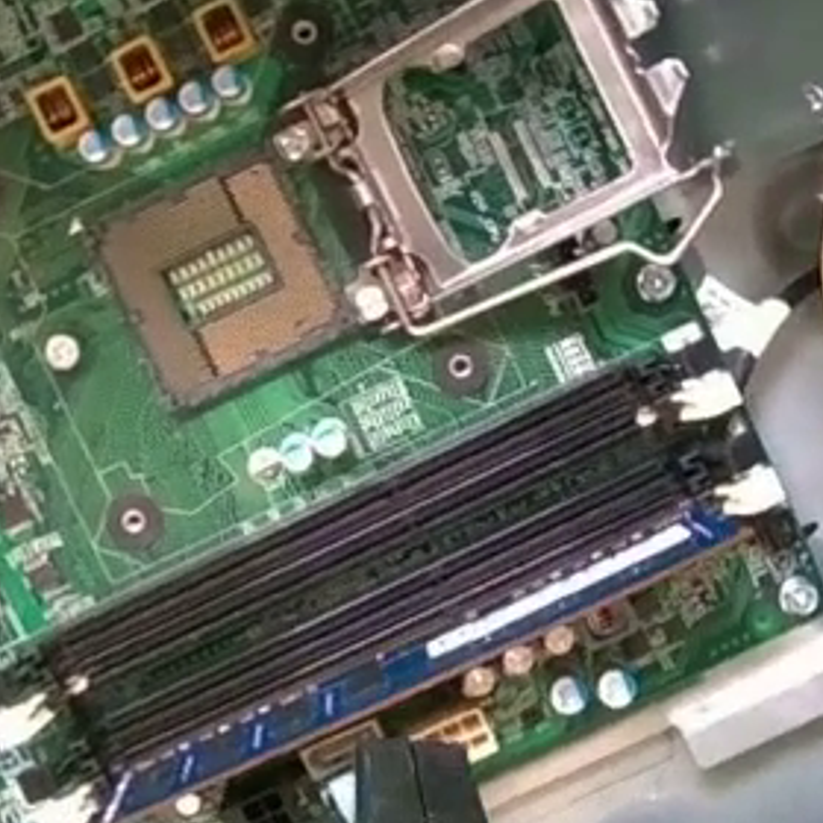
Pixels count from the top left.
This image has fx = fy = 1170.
If this photo were flipped horizontally, which side would the open processor socket be on, left or right? right
Nudge the open processor socket a little leftward in the picture: are the bluish strip and the open processor socket then closer together or further apart? further apart
With pixel rows counted downward from the top edge, which has the smaller row number, the bluish strip or the open processor socket? the open processor socket
